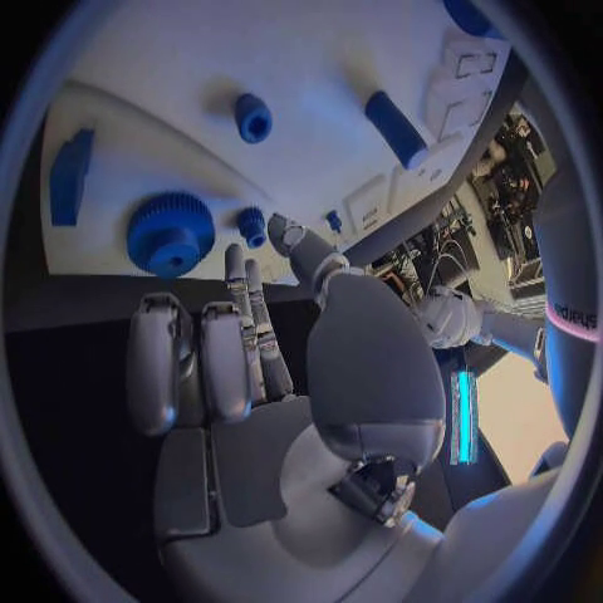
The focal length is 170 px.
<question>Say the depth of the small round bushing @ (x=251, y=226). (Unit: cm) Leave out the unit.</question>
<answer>12.1</answer>
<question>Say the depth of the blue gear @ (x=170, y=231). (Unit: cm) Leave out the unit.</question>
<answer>8.0</answer>
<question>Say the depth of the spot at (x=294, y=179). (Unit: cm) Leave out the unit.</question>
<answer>11.4</answer>
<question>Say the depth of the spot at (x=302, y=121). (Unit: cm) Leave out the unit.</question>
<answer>7.1</answer>
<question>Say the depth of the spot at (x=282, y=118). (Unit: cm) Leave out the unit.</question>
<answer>6.7</answer>
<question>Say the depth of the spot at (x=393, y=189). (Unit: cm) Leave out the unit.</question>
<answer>18.4</answer>
